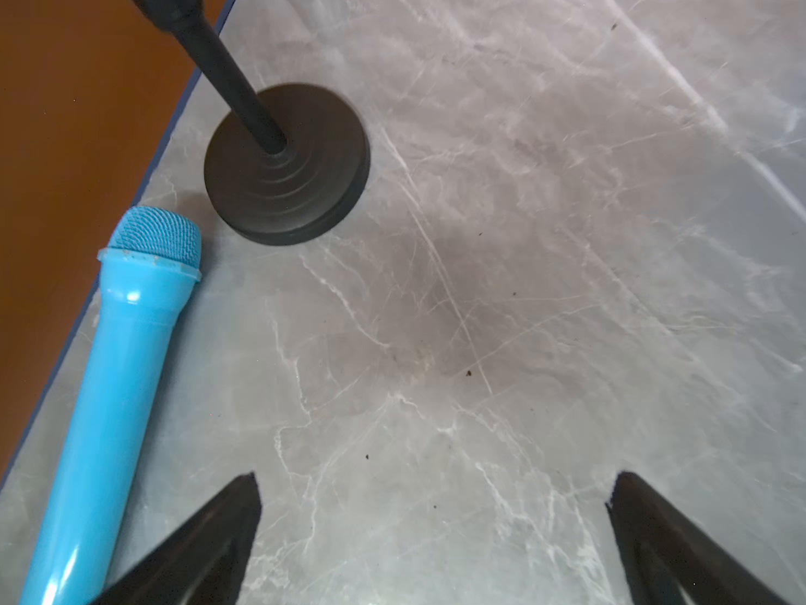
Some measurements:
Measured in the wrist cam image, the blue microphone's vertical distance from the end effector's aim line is 1.0 cm up.
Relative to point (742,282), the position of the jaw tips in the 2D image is lower.
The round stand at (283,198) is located 20.6 cm from the end effector's fingertips.
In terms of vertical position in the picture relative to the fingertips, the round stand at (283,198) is further up.
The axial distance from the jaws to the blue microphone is 12.9 cm.
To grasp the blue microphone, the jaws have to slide left.
